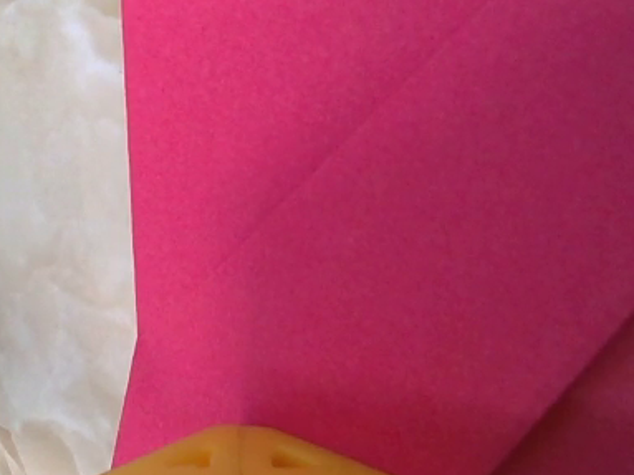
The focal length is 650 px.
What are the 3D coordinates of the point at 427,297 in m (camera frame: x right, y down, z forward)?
(0.011, 0.006, 0.070)

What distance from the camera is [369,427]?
0.078 metres

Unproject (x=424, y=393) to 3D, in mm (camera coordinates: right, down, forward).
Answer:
(11, 17, 73)

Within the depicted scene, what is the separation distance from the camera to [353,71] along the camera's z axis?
0.226 feet

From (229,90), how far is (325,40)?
0.051 ft

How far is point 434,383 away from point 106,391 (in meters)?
0.069

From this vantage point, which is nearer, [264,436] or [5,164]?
[264,436]

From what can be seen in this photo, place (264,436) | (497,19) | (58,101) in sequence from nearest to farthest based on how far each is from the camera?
1. (497,19)
2. (264,436)
3. (58,101)

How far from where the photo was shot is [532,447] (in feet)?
0.223

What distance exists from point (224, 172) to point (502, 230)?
0.120ft

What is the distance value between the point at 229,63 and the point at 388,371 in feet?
0.135

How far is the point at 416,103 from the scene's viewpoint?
66mm

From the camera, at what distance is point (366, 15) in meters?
0.067

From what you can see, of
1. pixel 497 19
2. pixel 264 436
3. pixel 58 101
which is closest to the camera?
pixel 497 19

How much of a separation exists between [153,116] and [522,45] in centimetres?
5.2

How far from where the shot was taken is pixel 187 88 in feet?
0.277

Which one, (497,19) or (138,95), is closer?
(497,19)

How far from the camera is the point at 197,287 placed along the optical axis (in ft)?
0.303

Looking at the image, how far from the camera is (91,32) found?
0.317ft

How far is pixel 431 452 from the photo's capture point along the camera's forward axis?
0.243 feet

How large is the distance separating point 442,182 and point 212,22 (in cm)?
3.5

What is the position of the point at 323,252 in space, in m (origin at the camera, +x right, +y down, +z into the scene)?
(0.001, 0.002, 0.077)

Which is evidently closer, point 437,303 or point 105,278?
point 437,303
